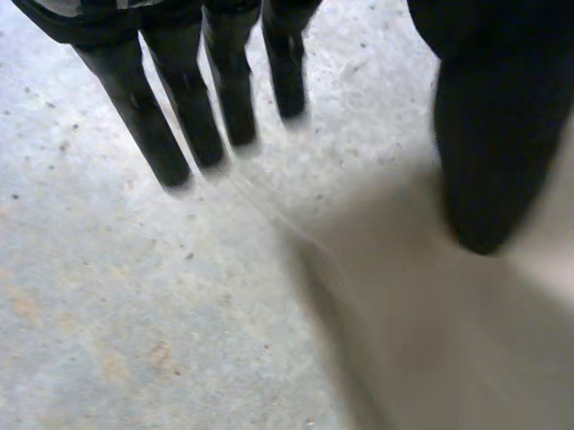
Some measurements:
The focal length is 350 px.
Query: How much larger is the depth of the spot at pixel (326, 34) than that of the spot at pixel (317, 211)?
Result: around 5.0 inches
Query: Estimate how far from the lens the spot at pixel (367, 107) is.
Result: around 24.8 inches
Query: I need the actual distance from the spot at pixel (195, 389) to the spot at pixel (305, 133), not the on-screen one.
Result: around 16.8 inches
Query: What distance is the spot at pixel (305, 133) from the camera at?
Result: around 23.8 inches
Query: depth check: the spot at pixel (381, 174) beyond the spot at pixel (195, 389)? (Y/N)
Result: Y
Query: Could you check if the spot at pixel (260, 130) is closer to the camera than 40 inches? (Y/N)
Result: Y
